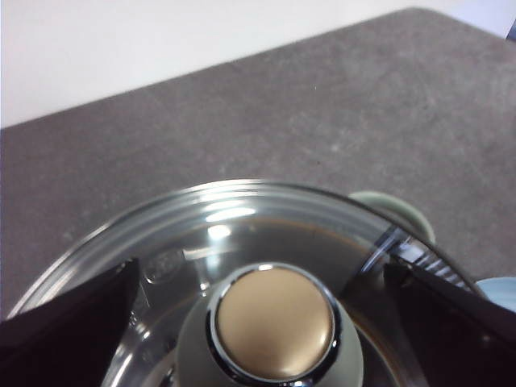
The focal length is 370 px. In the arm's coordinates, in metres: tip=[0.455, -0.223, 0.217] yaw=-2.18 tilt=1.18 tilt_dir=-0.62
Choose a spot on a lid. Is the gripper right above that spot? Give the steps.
Lid: at (196, 234)
Where the gripper would land: (263, 283)
Offset right in the image ≈ -0.042 m
Offset up in the image ≈ 0.074 m
Image right, in the arm's axes = (cos(yaw), sin(yaw)) = (cos(-2.18), sin(-2.18)) = (-0.572, -0.820)
Image up, in the arm's axes = (-sin(yaw), cos(yaw)) = (0.820, -0.572)
Move = offset right · image right + offset up · image up = -0.042 · (-0.572, -0.820) + 0.074 · (0.820, -0.572) = (0.085, -0.008) m
Target = tip + move = (0.455, -0.223) + (0.085, -0.008) = (0.540, -0.231) m
Distance to move = √(0.085² + (-0.008)²) = 0.085 m
Lined up (within 0.02 m)? 0.085 ≥ 0.02, so no
